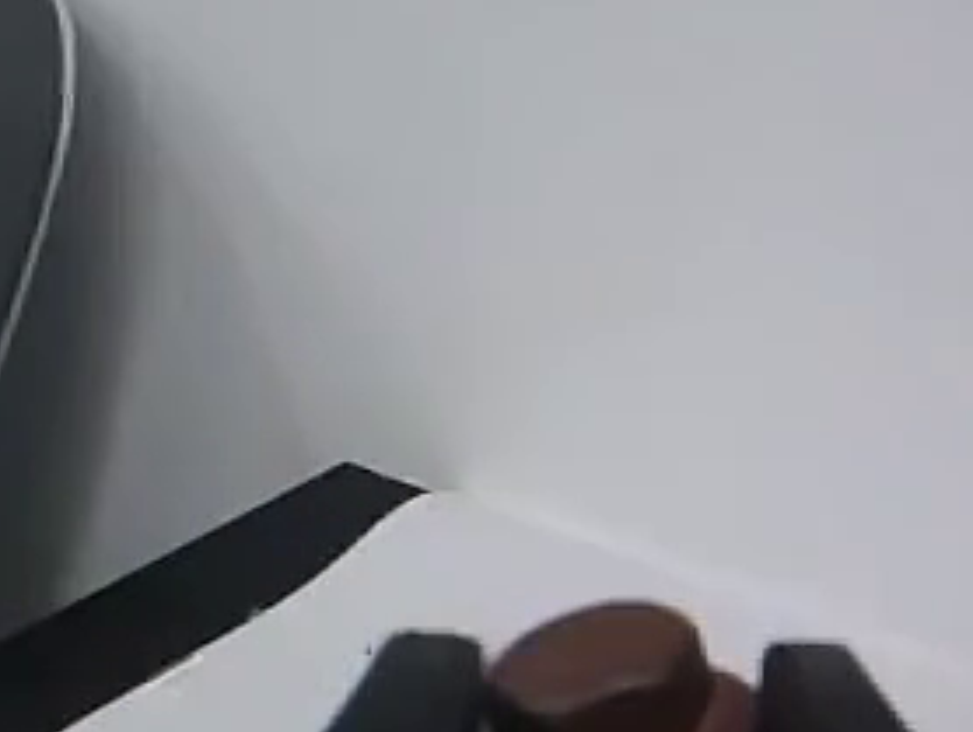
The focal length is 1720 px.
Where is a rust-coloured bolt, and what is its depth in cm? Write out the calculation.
Location: (614, 723)
Opposite edges: (491, 728), (750, 728)
Apparent span = 750 − 491 = 259 px
Physical span ≈ 1.7 cm
Distance = focal length × physical span / apparent span = 1720 × 1.7 / 259 = 11.3 cm
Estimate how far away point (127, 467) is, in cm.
100.7
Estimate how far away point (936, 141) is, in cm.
70.3
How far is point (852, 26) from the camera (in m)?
0.705
